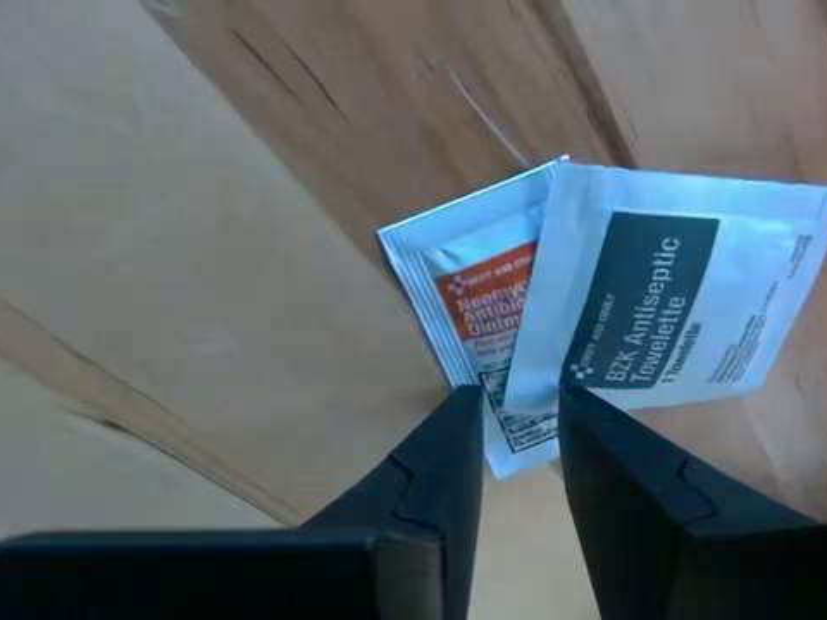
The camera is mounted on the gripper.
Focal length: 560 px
wrist cam: the white packet at (679,257) above or below the jaws' center line, how far -> 0.027 meters up.
How big is the sideways gap from the hand to the white packet at (679,257), and which way? -> 0.031 meters to the right.
